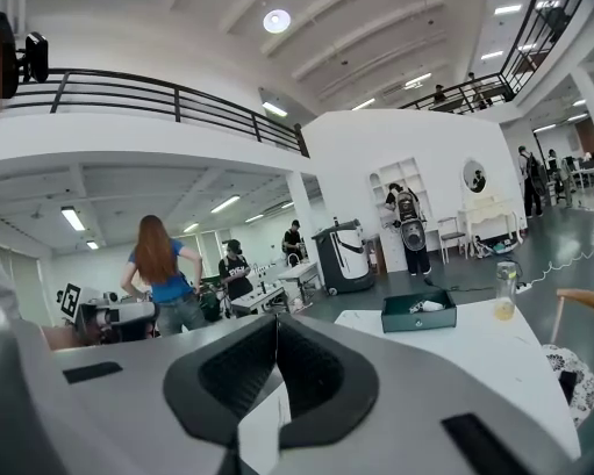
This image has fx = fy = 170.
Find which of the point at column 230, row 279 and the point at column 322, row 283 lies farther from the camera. Comparing the point at column 322, row 283 and the point at column 230, row 279, the more distant object is the point at column 322, row 283.
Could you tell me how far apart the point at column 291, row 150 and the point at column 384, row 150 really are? The distance of the point at column 291, row 150 from the point at column 384, row 150 is about 2.06 m.
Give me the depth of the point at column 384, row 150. The range from the camera to the point at column 384, row 150 is 2.98 m.
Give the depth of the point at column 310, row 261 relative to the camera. The point at column 310, row 261 has a depth from the camera of 3.34 m.
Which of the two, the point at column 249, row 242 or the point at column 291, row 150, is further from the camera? Out of the point at column 249, row 242 and the point at column 291, row 150, the one further from the camera is the point at column 249, row 242.
